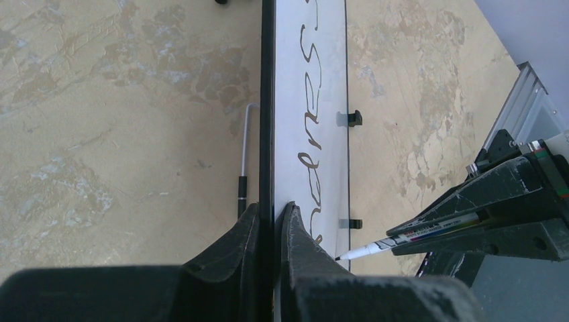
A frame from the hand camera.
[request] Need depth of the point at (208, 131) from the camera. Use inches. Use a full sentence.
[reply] In camera coordinates, the point at (208, 131) has a depth of 13.8 inches.
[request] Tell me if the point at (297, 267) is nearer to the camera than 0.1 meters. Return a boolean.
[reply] true
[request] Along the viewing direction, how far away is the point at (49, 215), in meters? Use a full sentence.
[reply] The distance between the lens and the point at (49, 215) is 0.280 meters.
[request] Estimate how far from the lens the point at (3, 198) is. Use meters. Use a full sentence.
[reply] The point at (3, 198) is at a depth of 0.268 meters.
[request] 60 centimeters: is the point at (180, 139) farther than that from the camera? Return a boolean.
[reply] false
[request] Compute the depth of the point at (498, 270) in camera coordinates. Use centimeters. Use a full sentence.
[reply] The range from the camera to the point at (498, 270) is 54.2 centimeters.
